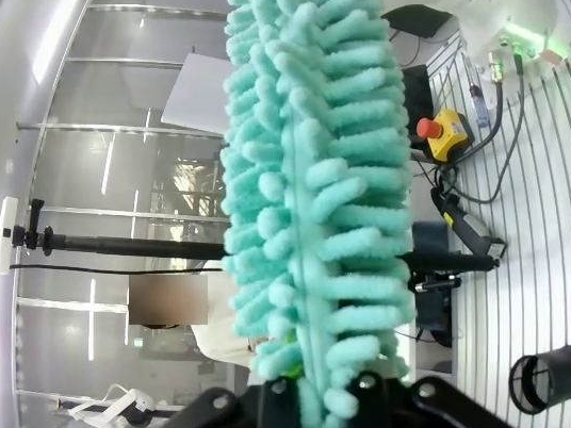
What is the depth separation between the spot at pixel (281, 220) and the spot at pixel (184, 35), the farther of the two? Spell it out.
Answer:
two hundred eighty-eight centimetres
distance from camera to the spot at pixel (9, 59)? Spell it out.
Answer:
one hundred eighty-nine centimetres
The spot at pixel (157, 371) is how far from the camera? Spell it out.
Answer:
two hundred twenty-eight centimetres
